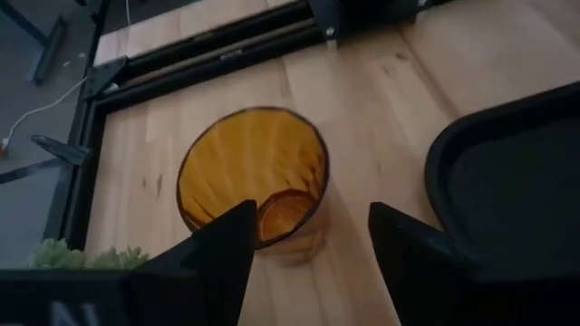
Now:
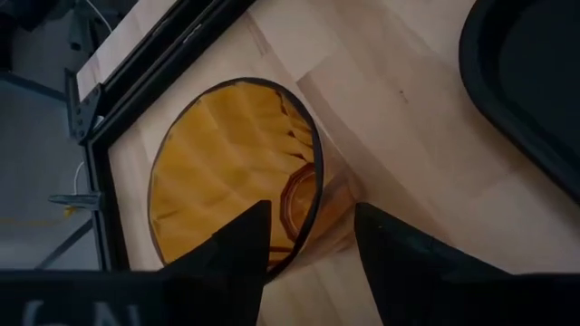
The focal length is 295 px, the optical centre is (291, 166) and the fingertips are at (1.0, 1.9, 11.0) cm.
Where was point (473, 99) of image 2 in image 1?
[427, 190]
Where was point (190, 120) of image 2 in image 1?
[232, 125]
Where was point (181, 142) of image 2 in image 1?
[216, 139]
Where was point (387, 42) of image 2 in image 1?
[380, 125]
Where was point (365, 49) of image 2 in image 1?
[363, 124]
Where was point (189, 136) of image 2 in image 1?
[224, 136]
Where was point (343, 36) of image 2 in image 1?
[351, 109]
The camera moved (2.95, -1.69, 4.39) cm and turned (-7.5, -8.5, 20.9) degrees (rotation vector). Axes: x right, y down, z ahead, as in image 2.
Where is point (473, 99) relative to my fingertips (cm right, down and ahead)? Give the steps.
In image 1: (427, 190)
Lens distortion: small, but the point shifts too little to triangulate reliably
Estimated depth ≈ 16.3 cm
Right of the camera ≈ 10.2 cm
Down from the camera ≈ -3.8 cm
From the fingertips = (right, down, depth) - fingertips = (10.2, -3.8, 16.3) - (1.0, 1.9, 11.0) = (9.2, -5.7, 5.3) cm
If I closed now, would that point be between the fingertips? no
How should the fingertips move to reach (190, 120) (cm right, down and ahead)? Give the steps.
In image 1: (232, 125)
Lens distortion: small
Corrected for the turn = (232, 125) rotated by (7.5, 8.5, -20.9) degrees = (257, 103)
Shift in x = 257 - 190 = 67 px
Pixels from centre = 257 - 291 = -34 px
Depth = (focal length × move right - pixels from centre × move ahead) / shift = (295 × 2.95 - (-34) × 4.39) / 67 = (870.25 - (-149.26)) / 67 = 1019.51 / 67 = 15.2 cm
Right of the camera = (x - centre x) × depth / focal length = (190 - 291) × 15.2 / 295 = -5.2 cm
Down from the camera = (y - centre y) × depth / focal length = (120 - 166) × 15.2 / 295 = -2.4 cm
From the fingertips = (right, down, depth) - fingertips = (-5.2, -2.4, 15.2) - (1.0, 1.9, 11.0) = (-6.2, -4.3, 4.2) cm
If I closed now, would that point be between the fingertips? no
